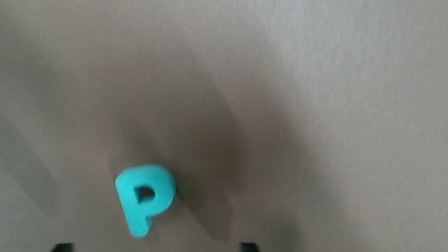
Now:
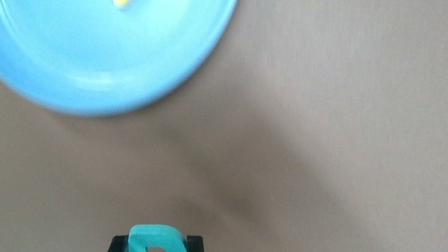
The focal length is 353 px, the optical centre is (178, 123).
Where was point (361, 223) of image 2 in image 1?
[388, 12]
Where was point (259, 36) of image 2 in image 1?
out of view
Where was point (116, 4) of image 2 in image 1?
out of view
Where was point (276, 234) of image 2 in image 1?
[245, 22]
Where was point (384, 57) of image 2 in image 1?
out of view
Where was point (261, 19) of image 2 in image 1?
out of view
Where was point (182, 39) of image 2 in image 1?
out of view
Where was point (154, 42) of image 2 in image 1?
out of view
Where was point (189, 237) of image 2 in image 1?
on the gripper
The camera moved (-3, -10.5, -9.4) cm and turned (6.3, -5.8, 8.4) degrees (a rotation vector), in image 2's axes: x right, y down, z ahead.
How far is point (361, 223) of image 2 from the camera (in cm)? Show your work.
Same point in image 1: (388, 12)
Lens distortion: small
Without the rotation = (388, 12) rotated by (-6.3, 5.8, -8.4) degrees = (414, 15)
Parallax in y = 15 - 223 = -208 px
Pixels from centre = 15 - 123 = -108 px
Depth = (focal length × move down - pixels from centre × move ahead) / parallax = (353 × (-10.5) - (-108) × (-9.4)) / (-208) = (-3706.5 - 1015.2) / (-208) = -4721.7 / (-208) = 22.7 cm
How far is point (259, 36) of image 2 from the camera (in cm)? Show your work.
Same point in image 1: out of view, so can't triangulate
Depth by eye ≈ 21.9 cm
